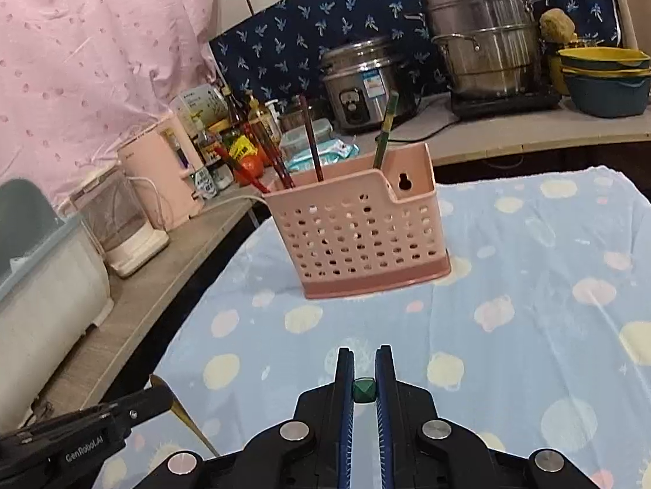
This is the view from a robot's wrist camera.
Input: Which direction, right or left, would a robot push the steel steamer pot at (487, 34) to get it to the rice cooker?
Output: left
Input: For the green chopstick at (365, 390) to reach the location of the rice cooker at (364, 81), what distances along the camera's left/right, up/down and forward/back are needed? Give it in inches.
Output: 0 inches left, 21 inches up and 30 inches forward
Input: Compared to the steel steamer pot at (487, 34), does the pink perforated utensil holder at (364, 240) lie to the left or the right in this wrist-camera image?
Output: left
Input: I'm curious, is the pink perforated utensil holder at (364, 240) narrower than 4.1 inches? True or false?
Output: false
